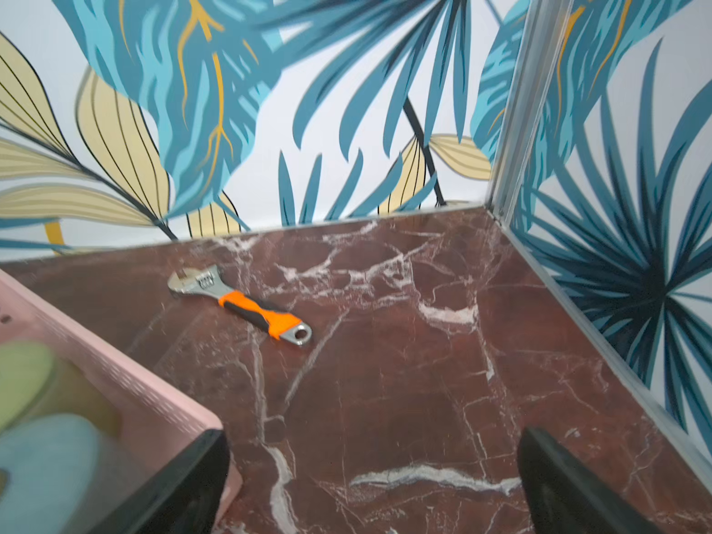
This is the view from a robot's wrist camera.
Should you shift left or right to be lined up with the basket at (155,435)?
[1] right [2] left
2

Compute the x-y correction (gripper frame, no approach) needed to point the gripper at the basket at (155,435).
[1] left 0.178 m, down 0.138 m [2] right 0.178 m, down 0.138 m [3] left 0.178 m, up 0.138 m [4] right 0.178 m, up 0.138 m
1

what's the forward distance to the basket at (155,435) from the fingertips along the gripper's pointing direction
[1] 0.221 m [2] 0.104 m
2

